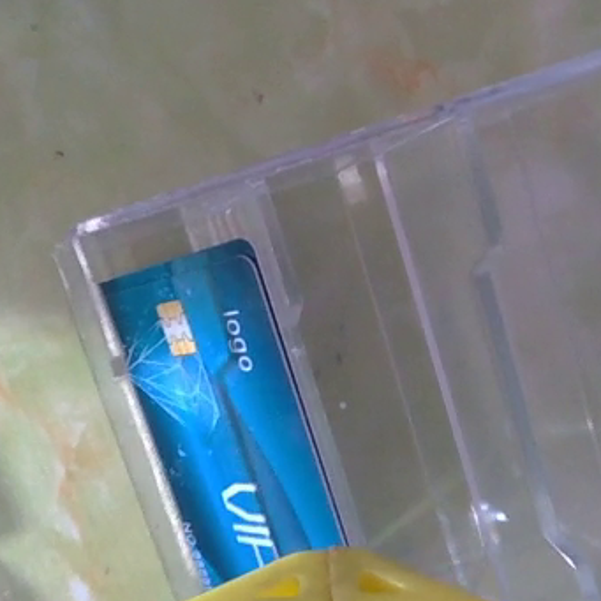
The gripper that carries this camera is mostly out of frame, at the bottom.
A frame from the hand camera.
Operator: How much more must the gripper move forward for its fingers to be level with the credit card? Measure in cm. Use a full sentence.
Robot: Along the tool axis, the credit card sits beyond the tool tip by 4.7 centimeters.
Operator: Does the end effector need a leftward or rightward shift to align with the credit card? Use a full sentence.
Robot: Compared with the jaws, the credit card is off to the left.
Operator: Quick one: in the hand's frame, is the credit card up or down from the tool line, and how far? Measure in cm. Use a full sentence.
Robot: Aligning the fingers with the credit card, as seen in the wrist camera, takes a vertical move of 1.9 centimeters up.
